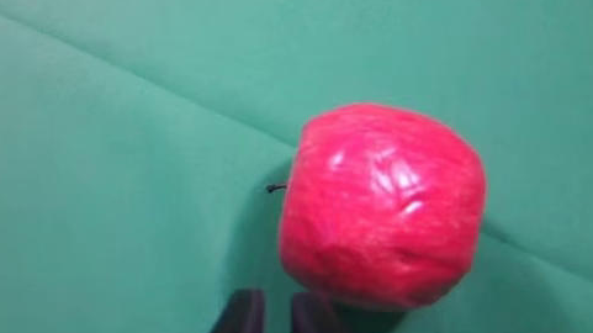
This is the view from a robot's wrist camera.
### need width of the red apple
6.5 centimetres.

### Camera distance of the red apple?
19.3 centimetres.

